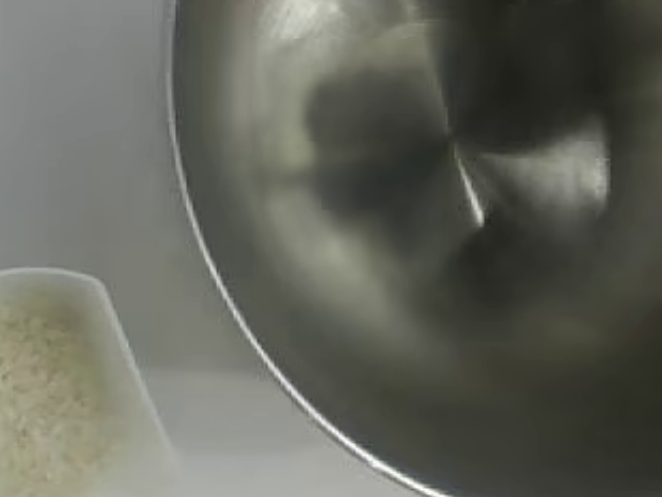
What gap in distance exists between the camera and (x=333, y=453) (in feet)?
1.153

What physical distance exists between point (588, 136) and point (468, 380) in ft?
0.293

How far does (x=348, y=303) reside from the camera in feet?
1.111

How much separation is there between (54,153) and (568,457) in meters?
0.172

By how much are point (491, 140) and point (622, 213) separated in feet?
0.155

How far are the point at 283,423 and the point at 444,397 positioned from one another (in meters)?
0.055

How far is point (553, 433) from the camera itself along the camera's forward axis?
0.309m

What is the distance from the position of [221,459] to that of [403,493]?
62 mm

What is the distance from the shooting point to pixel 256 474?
0.342 meters

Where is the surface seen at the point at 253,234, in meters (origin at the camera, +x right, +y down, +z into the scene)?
(-0.022, -0.004, 0.323)

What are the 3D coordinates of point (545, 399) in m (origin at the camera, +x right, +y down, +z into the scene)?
(0.063, 0.044, 0.322)

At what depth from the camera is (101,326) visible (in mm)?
317

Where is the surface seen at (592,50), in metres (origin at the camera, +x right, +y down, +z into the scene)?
(0.082, -0.062, 0.351)

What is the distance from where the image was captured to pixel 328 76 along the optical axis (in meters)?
0.343

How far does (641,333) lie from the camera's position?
335mm

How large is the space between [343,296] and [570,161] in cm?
8.6

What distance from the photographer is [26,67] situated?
1.078ft

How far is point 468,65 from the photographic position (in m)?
0.353
